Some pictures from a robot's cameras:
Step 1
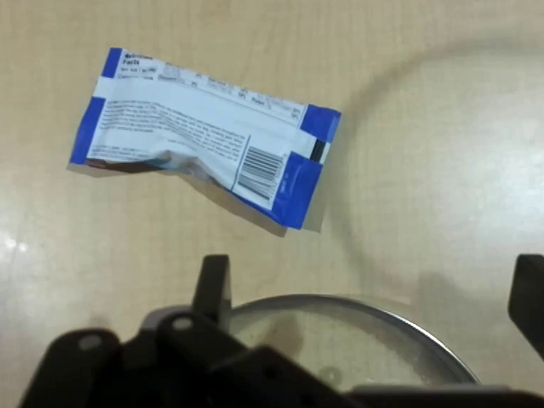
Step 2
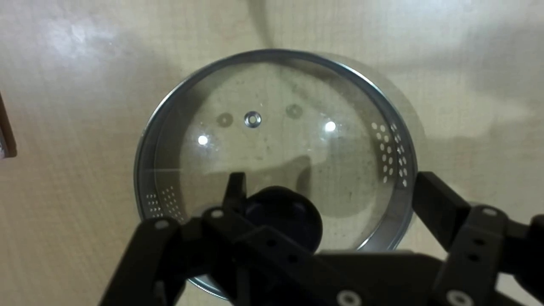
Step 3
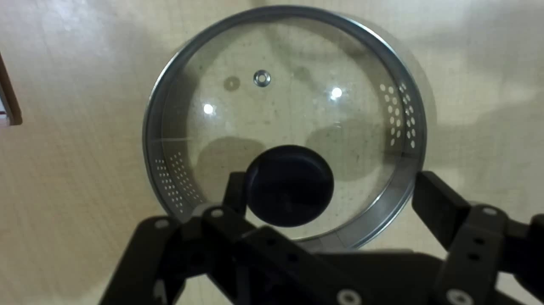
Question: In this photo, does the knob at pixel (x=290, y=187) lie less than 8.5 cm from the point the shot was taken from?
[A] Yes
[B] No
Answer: B

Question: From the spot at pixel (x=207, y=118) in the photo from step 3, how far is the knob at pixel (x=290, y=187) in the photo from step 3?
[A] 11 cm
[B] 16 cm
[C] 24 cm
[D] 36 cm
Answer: A

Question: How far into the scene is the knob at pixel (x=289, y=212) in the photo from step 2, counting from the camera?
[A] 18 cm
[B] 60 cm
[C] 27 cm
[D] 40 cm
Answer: A

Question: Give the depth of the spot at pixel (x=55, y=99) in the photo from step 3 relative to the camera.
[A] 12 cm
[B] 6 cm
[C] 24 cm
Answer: C

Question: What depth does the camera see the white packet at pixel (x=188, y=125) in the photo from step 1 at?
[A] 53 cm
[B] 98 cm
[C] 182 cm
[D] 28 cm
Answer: D

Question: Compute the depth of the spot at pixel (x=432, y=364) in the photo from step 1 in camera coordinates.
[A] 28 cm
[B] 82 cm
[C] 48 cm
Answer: A

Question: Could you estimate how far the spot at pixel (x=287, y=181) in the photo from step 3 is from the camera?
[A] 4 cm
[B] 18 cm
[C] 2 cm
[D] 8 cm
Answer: B

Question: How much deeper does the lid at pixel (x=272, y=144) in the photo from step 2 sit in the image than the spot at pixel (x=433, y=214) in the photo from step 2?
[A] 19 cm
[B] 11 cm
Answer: B

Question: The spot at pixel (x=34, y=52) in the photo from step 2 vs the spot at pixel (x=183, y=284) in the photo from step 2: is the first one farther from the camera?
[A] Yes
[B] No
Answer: A

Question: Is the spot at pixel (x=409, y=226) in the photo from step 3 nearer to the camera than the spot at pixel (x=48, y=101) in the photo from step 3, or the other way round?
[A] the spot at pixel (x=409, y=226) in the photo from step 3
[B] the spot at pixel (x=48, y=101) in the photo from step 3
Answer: B

